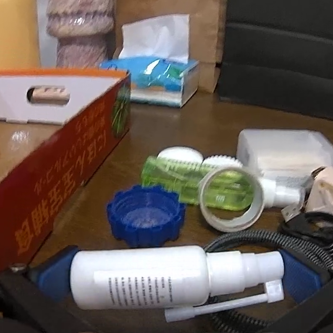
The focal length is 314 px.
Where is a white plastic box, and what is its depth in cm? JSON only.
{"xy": [287, 148], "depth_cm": 26.1}
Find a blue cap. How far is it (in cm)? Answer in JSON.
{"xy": [146, 216], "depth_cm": 21.8}
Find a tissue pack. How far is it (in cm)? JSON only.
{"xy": [155, 78], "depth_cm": 43.1}
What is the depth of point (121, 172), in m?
0.29
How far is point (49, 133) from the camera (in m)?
0.35
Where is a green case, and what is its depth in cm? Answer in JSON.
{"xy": [175, 177], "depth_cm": 24.0}
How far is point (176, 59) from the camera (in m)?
0.46
